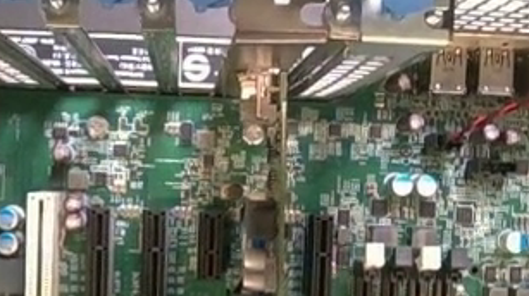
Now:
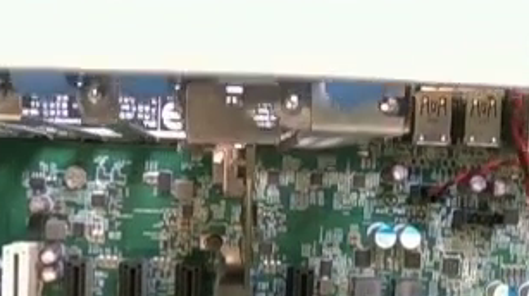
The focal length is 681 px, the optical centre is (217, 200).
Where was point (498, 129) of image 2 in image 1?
[511, 79]
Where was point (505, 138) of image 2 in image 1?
[518, 88]
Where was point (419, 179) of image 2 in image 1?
[434, 130]
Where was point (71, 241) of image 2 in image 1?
[93, 191]
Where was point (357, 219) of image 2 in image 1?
[374, 169]
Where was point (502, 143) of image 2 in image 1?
[515, 93]
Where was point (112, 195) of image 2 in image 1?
[134, 145]
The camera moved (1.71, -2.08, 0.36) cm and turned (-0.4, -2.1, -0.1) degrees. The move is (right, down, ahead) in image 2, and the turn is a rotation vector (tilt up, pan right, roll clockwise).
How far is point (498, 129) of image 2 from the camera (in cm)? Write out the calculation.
Match in image 1: (511, 79)
Lens distortion: small
With the camera's turn undone = (511, 79) rotated by (0.4, 2.1, 0.1) degrees = (542, 73)
Shift in y = 73 - 129 = -56 px
Pixels from centre = 73 - 200 = -127 px
Depth = (focal length * move down - pixels from centre * move ahead) / shift = (681 * (-2.08) - (-127) * 0.36) / (-56) = (-1416.48 - (-45.72)) / (-56) = -1370.76 / (-56) = 24.5 cm
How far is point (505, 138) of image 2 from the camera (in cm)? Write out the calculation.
Match in image 1: (518, 88)
Lens distortion: small
With the camera's turn undone = (518, 88) rotated by (0.4, 2.1, 0.1) degrees = (549, 82)
Shift in y = 82 - 138 = -56 px
Pixels from centre = 82 - 200 = -118 px
Depth = (focal length * move down - pixels from centre * move ahead) / shift = (681 * (-2.08) - (-118) * 0.36) / (-56) = (-1416.48 - (-42.48)) / (-56) = -1374 / (-56) = 24.5 cm
